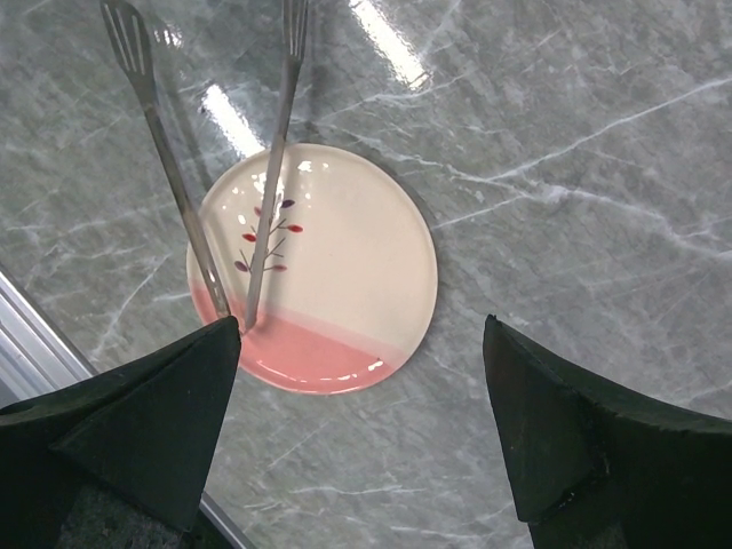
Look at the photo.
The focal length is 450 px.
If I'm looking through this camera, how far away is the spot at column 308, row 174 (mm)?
350 millimeters
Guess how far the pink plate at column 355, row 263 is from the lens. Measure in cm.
36.2 centimeters
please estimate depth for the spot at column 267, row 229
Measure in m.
0.366 meters
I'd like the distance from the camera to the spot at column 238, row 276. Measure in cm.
38.1 centimeters
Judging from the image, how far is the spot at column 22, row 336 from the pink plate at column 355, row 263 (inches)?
13.7 inches
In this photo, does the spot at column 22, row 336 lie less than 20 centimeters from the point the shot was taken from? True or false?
false
